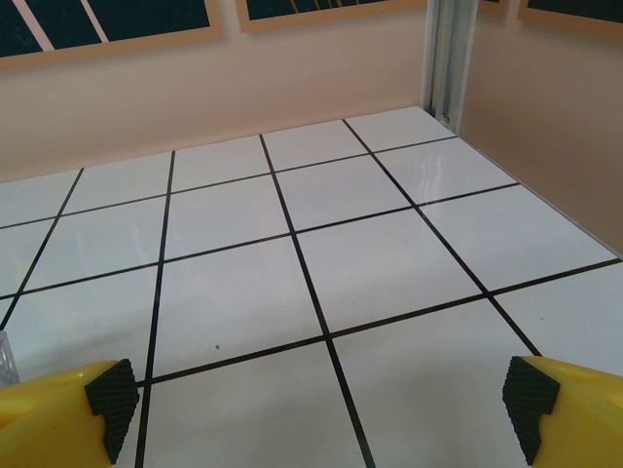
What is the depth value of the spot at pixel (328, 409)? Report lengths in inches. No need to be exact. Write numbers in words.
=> Seven inches.
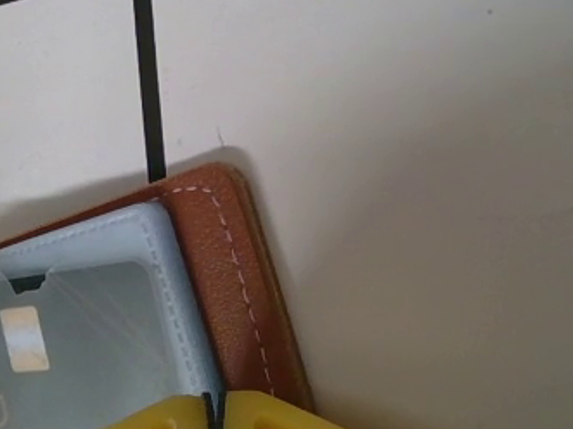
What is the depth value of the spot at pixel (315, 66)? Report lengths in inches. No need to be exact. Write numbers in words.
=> Four inches.
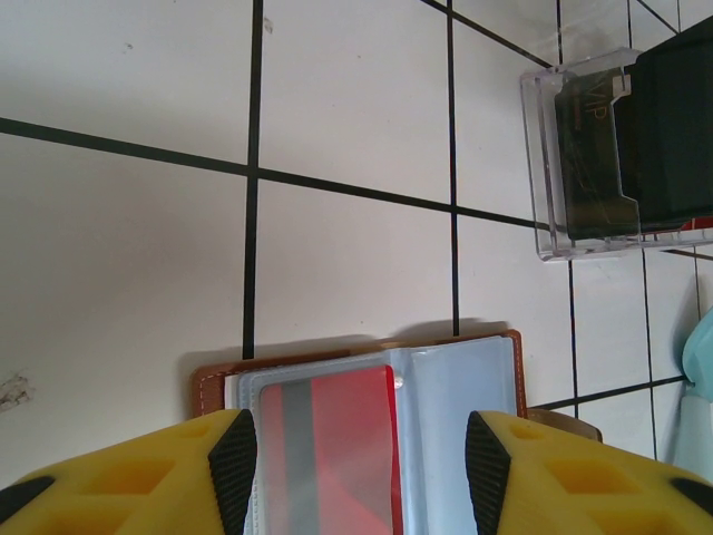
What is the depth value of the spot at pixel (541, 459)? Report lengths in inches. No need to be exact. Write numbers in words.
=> Three inches.
